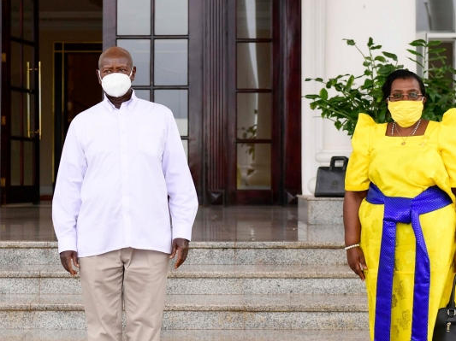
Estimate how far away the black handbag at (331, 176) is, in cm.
652.7
